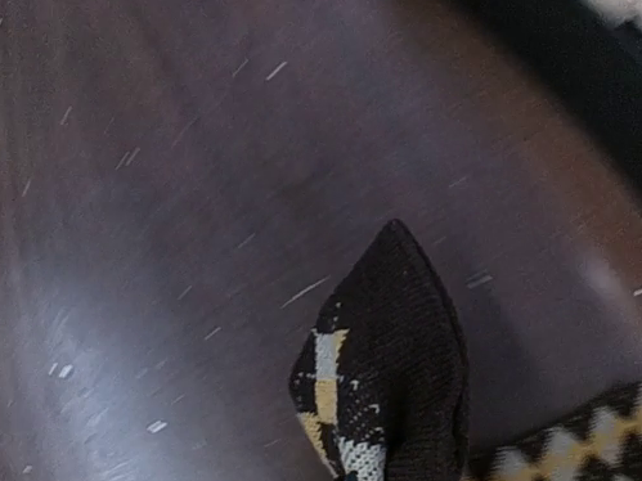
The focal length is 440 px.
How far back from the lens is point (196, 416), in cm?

The z-distance from the camera to point (196, 416) is 16.9 centimetres.

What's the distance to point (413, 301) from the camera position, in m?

From where the picture was taken, point (413, 301) is about 0.107 metres away.

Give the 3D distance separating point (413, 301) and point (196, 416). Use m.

The distance of point (413, 301) from point (196, 416) is about 0.114 metres.

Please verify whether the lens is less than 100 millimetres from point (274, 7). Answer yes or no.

No

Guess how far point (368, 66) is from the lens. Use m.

Point (368, 66) has a depth from the camera of 0.246 metres.

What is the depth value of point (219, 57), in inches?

Point (219, 57) sits 9.5 inches from the camera.

